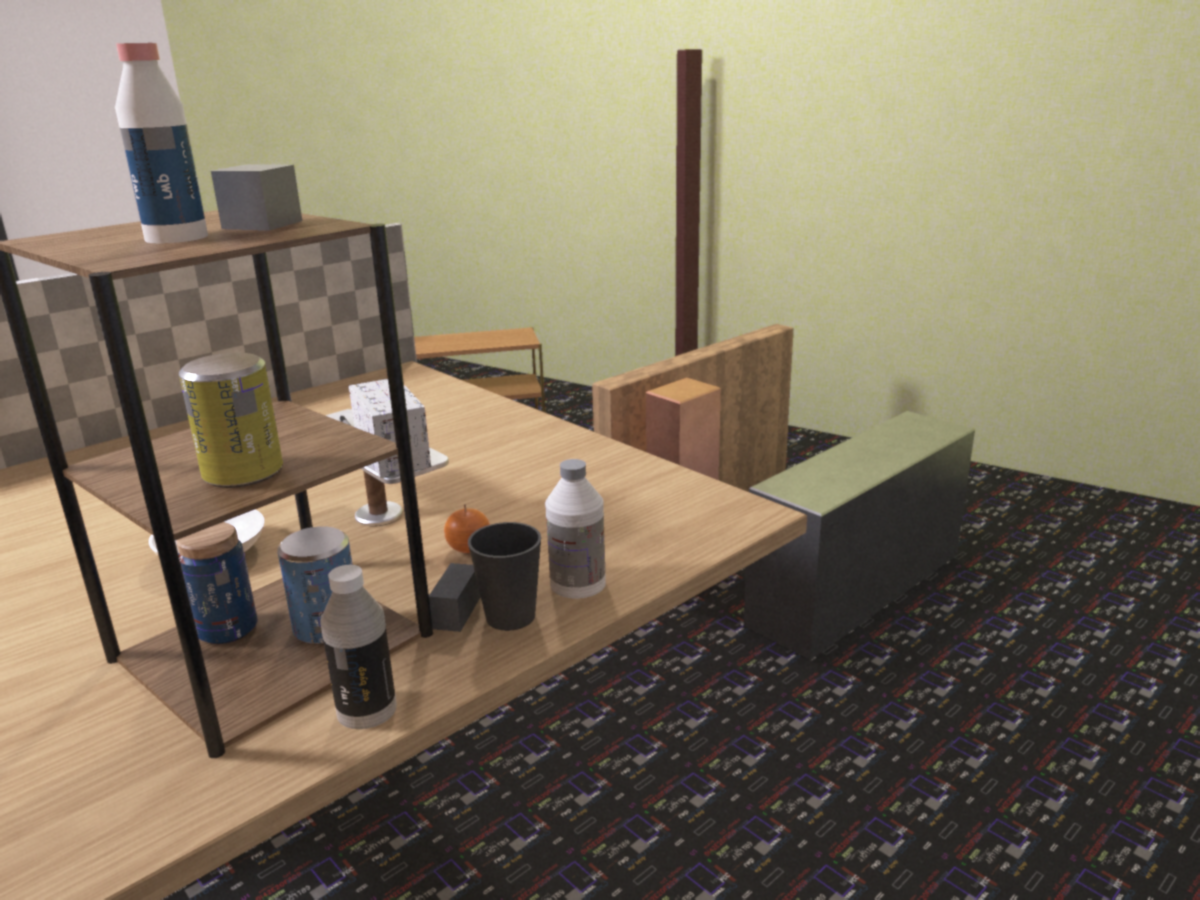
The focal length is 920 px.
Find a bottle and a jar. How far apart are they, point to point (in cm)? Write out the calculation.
Bottle: pixel (575, 534), depth ≈ 104.5 cm
Jar: pixel (218, 584), depth ≈ 97.0 cm
Gap in the image plane ≈ 37.9 cm
Depth gap = 104.5 − 97.0 = 7.5 cm
Distance = √(gap in the image plane² + depth gap²) = √(37.9² + 7.5²) = 38.6 cm
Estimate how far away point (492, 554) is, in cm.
104.6
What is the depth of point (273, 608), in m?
1.065
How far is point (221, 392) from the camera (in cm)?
81.0
